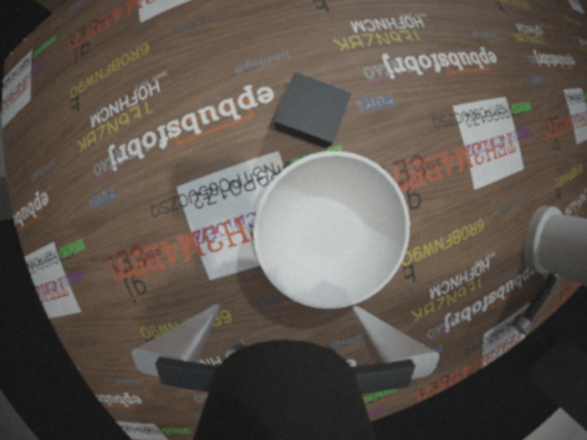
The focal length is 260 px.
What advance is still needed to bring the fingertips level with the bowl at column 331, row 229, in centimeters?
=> 7.6
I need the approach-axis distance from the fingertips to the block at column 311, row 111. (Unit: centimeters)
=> 5.2
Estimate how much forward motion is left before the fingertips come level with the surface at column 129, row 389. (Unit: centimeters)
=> 6.6
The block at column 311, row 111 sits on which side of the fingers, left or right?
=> right
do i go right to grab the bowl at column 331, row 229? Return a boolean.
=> true
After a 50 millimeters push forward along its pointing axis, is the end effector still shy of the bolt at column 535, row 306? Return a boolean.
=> true
